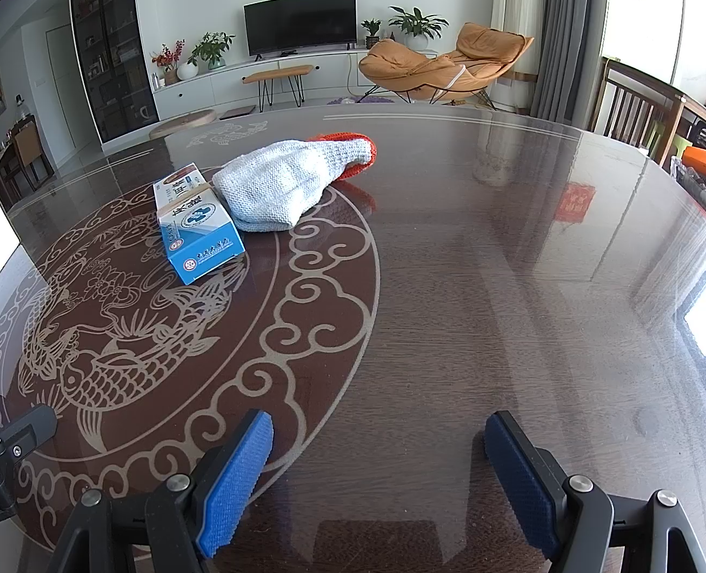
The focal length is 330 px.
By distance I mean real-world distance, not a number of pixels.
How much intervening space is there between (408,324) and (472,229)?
90 mm

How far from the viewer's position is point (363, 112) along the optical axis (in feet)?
1.286

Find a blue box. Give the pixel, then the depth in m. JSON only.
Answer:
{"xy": [196, 222], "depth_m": 0.176}

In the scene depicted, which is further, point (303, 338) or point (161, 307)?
point (161, 307)

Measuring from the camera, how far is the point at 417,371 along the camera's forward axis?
0.437ft

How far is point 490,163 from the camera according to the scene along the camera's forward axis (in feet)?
0.905

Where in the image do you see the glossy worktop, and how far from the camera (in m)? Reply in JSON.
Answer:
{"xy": [504, 292], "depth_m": 0.162}

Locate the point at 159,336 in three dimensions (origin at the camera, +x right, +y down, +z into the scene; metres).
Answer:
(-0.104, 0.024, 0.155)

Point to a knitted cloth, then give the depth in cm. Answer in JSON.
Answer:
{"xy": [282, 184], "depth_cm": 19.3}

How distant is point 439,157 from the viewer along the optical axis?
0.924 feet

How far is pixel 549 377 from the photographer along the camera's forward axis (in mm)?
125

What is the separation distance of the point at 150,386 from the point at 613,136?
2475 millimetres

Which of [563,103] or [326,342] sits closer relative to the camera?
[326,342]

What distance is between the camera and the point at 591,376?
0.403 ft

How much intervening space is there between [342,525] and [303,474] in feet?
0.077

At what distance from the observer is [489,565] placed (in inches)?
2.96

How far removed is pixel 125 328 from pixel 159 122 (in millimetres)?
3309

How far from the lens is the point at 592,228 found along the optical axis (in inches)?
8.11

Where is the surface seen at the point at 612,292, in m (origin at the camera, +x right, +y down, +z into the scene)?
(0.158, -0.002, 0.159)

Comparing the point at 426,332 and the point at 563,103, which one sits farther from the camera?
the point at 563,103
